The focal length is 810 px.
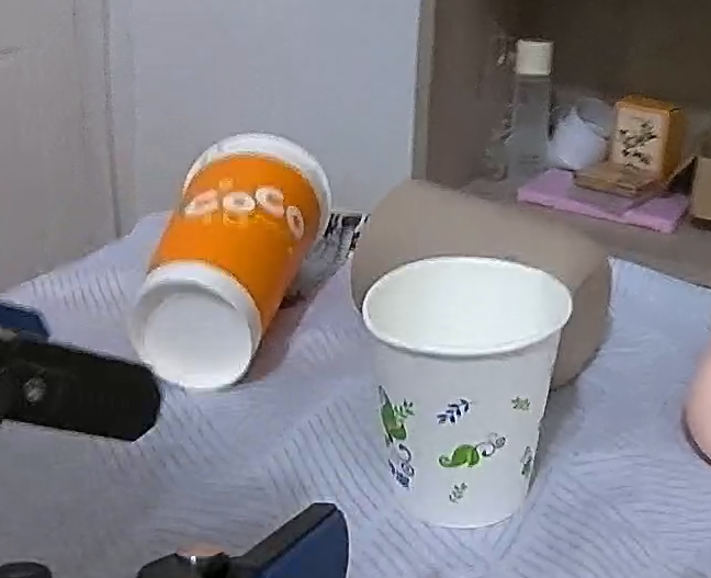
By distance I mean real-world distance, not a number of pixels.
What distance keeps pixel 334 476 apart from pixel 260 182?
17.0 cm

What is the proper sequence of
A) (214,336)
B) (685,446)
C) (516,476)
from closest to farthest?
(516,476) → (685,446) → (214,336)

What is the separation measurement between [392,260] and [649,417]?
13.5 centimetres

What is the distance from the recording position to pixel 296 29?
130.9 centimetres

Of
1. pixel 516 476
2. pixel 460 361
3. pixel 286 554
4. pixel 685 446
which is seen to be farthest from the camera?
pixel 685 446

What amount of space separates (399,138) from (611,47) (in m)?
0.407

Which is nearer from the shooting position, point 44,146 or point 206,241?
point 206,241

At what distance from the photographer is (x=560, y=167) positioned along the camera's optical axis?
92.8 cm

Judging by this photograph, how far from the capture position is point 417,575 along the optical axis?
261 mm

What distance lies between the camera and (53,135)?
1.468 meters

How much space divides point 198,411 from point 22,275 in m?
1.275

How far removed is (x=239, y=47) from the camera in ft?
4.545

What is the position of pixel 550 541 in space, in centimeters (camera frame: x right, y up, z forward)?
(6.7, -8.9, 27.2)

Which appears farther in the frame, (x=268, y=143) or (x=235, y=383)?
(x=268, y=143)

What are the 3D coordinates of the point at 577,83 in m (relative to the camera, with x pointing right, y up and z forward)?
(0.273, 0.262, 0.984)

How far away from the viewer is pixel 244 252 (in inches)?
14.73

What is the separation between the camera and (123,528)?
0.928 feet

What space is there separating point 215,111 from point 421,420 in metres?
1.288

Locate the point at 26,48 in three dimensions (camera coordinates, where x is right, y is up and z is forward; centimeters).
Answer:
(-61.4, 43.2, 136.3)

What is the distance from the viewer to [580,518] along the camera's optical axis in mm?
282

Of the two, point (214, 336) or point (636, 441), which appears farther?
point (214, 336)

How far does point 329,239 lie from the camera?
503 millimetres

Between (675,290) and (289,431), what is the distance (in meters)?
0.216
